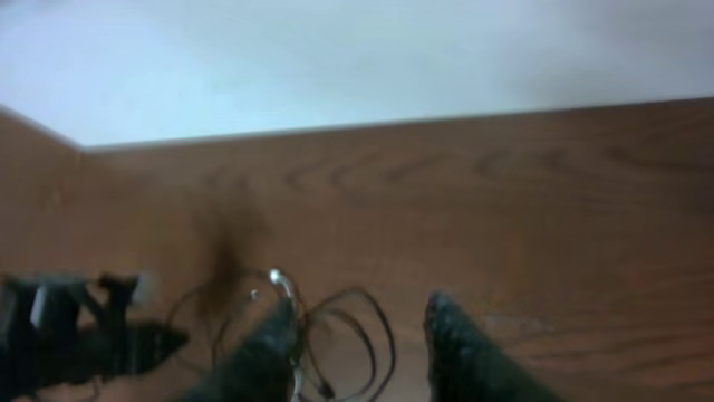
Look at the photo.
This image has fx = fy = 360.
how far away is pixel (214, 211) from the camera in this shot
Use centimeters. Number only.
71.4
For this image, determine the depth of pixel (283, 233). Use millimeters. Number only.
629
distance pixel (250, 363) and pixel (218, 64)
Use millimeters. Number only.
593
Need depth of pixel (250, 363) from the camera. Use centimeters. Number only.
6.2
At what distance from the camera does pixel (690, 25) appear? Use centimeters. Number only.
37.9
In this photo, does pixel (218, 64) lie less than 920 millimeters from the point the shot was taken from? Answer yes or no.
Yes
